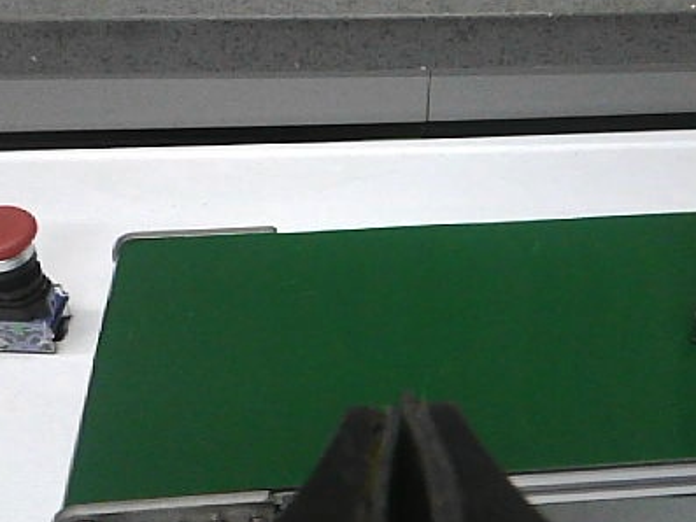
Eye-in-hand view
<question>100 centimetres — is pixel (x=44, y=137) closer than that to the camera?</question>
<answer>yes</answer>
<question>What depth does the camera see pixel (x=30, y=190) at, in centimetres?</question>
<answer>57.9 centimetres</answer>
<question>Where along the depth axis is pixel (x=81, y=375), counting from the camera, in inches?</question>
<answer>18.1 inches</answer>
